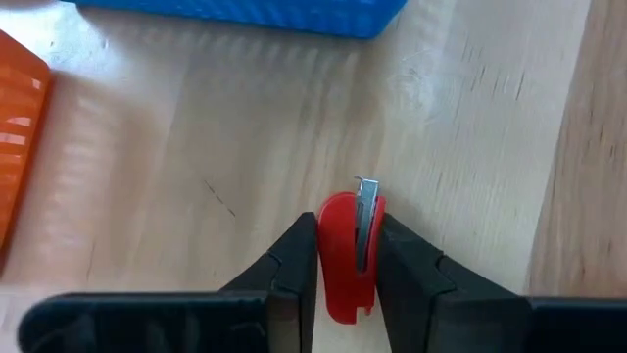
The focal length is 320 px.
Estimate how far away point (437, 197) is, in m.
0.100
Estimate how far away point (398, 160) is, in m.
0.101
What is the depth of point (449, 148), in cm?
10.0
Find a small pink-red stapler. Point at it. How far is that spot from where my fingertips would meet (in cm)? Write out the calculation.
Where the fingertips would meet: at (345, 235), depth ~ 11.0 cm
Small pink-red stapler: at (345, 257), depth ~ 9.3 cm
Ahead = object depth - fingertip depth = 9.3 - 11.0 = -1.7 cm
Right of the fingertips ~ -0.1 cm
Down from the fingertips ~ 0.4 cm
Distance = sqrt(ahead**2 + right**2 + down**2) = sqrt((-1.7)**2 + (-0.1)**2 + 0.4**2) = 1.7 cm
